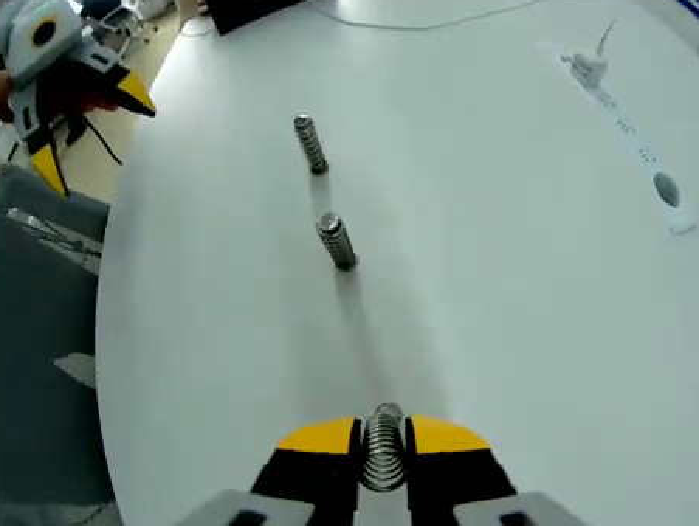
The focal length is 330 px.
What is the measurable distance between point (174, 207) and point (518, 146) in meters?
0.326

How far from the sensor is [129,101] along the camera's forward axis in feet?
0.649

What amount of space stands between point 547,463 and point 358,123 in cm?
31.5

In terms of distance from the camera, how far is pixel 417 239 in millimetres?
230

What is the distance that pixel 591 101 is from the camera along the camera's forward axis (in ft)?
0.847

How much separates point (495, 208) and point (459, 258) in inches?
2.04

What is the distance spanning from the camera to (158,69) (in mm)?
1942

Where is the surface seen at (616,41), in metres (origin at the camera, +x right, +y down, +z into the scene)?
(0.429, -0.379, 0.307)

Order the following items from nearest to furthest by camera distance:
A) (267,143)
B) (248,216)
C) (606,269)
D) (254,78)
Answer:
(606,269)
(248,216)
(267,143)
(254,78)

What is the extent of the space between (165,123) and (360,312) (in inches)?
14.08

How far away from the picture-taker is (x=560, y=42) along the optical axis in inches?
12.08

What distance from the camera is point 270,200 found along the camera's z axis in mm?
265

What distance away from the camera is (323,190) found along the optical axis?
10.23 inches

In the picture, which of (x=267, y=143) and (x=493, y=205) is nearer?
(x=493, y=205)

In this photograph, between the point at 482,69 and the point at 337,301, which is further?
the point at 482,69

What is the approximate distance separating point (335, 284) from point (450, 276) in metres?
0.079

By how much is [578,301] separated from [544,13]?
0.492 m

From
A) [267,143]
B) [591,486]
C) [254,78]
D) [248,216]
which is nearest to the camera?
[591,486]

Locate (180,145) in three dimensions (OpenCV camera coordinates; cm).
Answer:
(-19.7, -13.4, 32.3)

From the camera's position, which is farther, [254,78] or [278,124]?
[254,78]

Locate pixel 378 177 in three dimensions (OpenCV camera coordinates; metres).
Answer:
(0.023, -0.069, 0.256)

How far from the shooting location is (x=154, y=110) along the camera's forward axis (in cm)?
20.7

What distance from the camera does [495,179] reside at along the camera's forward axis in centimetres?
23.8
